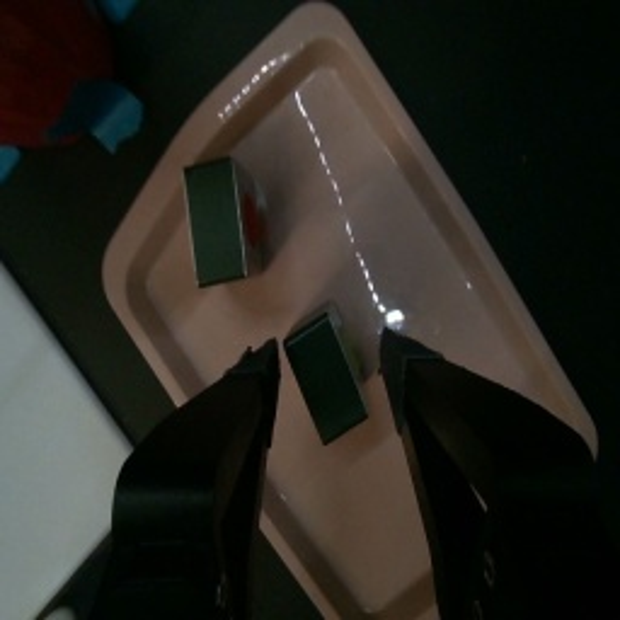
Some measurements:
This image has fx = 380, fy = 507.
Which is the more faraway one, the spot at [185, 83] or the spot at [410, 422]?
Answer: Probably the spot at [185, 83].
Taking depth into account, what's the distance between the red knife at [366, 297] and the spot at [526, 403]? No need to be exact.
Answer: This image doesn't seem to have a red knife in it.
